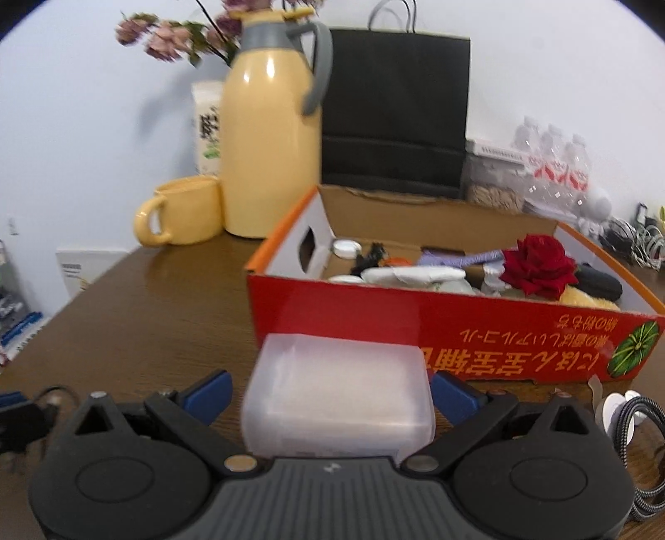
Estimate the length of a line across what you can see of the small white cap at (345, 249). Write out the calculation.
Real size ≈ 3.2 cm
Edge pixels: (333, 249), (361, 249)
Size in the image = 361 − 333 = 28 px
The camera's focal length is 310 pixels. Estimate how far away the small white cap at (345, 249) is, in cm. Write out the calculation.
Depth = focal length × real size ÷ size in the image = 310 × 3.2 ÷ 28 = 35.4 cm
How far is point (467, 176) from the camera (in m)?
0.447
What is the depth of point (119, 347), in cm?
20.2
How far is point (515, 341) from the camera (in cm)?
15.7
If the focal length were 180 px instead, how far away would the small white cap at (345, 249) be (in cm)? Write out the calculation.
Depth = focal length × real size ÷ size in the image = 180 × 3.2 ÷ 28 = 20.6 cm
